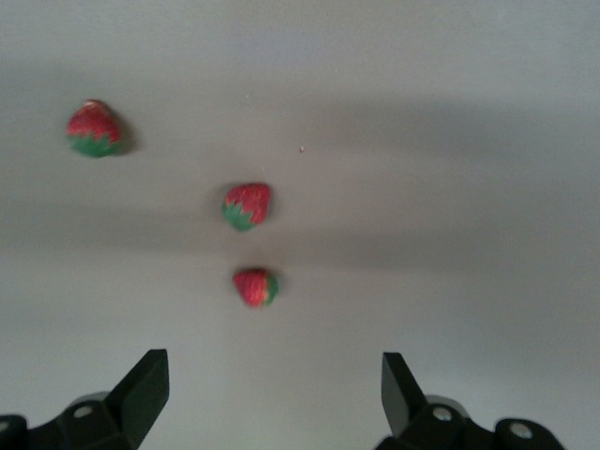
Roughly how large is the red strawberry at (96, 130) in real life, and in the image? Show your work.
Actual span ~ 3.1 cm
Edge pixels: (77, 149), (111, 116)
Span in pixels = sqrt((111 - 77)**2 + (149 - 116)**2) = 47 px
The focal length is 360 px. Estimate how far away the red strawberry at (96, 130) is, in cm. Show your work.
Depth = focal length * actual span / span in pixels = 360 * 3.1 / 47 = 23.7 cm
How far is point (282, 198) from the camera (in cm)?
28.2
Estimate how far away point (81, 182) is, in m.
0.271
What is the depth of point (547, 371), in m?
0.379
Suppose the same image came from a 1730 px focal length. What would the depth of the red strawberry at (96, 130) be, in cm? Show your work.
Depth = focal length * actual span / span in pixels = 1730 * 3.1 / 47 = 114.1 cm
